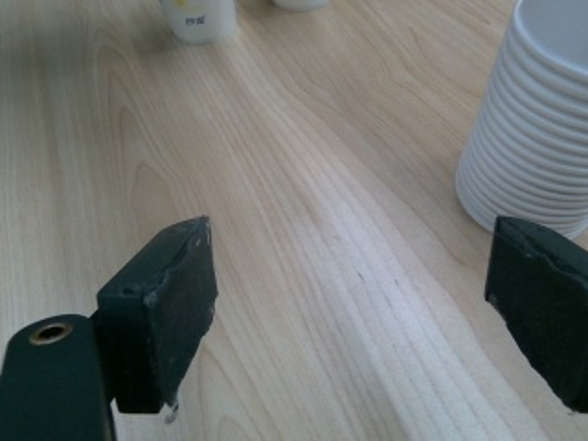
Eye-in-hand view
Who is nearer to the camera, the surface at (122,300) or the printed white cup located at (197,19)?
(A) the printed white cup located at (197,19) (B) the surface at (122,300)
B
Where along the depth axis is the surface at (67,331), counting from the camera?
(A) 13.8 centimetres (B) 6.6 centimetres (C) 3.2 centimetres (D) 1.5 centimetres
B
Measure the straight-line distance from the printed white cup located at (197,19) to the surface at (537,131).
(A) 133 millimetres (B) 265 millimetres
B
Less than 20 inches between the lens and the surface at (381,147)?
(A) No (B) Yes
B
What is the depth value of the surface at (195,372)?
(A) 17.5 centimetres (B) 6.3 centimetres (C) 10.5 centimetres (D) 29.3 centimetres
A
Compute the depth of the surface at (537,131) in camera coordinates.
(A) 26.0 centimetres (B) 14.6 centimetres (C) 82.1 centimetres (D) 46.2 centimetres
B
